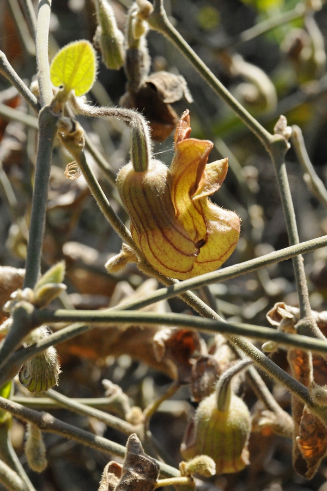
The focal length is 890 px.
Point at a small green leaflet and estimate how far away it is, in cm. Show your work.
Position in the image: (74, 67)
Endpoints: (66, 93), (83, 39)
Span in pixels = √((83 - 66)² + (93 - 39)²) = 57 px
Actual span ≈ 1.1 cm
Distance from the camera = focal length × actual span / span in pixels = 890 × 1.1 / 57 = 17.2 cm
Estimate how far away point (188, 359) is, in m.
0.249
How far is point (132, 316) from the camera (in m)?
0.155
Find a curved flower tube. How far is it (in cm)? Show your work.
Position in the image: (181, 209)
Endpoints: (184, 112), (191, 276)
Span in pixels = √((191 - 184)² + (276 - 112)²) = 164 px
Actual span ≈ 3.5 cm
Distance from the camera = focal length × actual span / span in pixels = 890 × 3.5 / 164 = 19.0 cm
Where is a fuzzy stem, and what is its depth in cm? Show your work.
Position in the image: (40, 194)
Endpoints: (30, 287), (48, 107)
Span in pixels = √((48 - 30)² + (287 - 107)²) = 181 px
Actual span ≈ 3.3 cm
Distance from the camera = focal length × actual span / span in pixels = 890 × 3.3 / 181 = 16.2 cm
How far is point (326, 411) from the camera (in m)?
0.189
